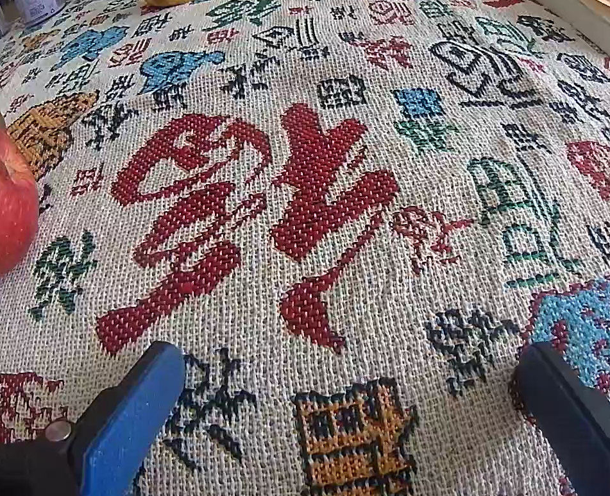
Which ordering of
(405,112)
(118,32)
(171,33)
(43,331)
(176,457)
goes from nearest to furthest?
(176,457) < (43,331) < (405,112) < (171,33) < (118,32)

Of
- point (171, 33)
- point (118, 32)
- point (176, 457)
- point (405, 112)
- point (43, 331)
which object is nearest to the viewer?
point (176, 457)

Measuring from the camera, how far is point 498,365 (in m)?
0.105

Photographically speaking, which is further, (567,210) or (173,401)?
(567,210)

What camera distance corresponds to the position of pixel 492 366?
0.344ft

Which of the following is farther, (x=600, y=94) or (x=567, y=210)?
(x=600, y=94)

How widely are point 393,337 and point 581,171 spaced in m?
0.121

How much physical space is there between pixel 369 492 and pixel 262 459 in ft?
0.101

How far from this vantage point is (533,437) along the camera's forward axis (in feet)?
0.296

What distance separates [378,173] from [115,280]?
4.32 inches

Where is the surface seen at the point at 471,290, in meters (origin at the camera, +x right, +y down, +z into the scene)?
(0.054, 0.014, 0.120)

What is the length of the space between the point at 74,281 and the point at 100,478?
0.310 ft

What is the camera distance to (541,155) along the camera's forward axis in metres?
0.151

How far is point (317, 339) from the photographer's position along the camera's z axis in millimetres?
118

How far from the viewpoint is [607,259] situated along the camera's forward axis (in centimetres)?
12.0

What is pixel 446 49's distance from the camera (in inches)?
7.49

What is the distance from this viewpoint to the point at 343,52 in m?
0.191

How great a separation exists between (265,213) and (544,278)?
0.342 feet

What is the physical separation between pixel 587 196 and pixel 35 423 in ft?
0.771

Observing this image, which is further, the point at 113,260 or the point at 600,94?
the point at 600,94

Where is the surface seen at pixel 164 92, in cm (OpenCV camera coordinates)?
(-7.6, -8.1, 18.9)

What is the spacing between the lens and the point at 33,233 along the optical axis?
140 millimetres

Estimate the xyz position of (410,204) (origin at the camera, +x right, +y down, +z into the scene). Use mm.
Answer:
(39, -16, 143)
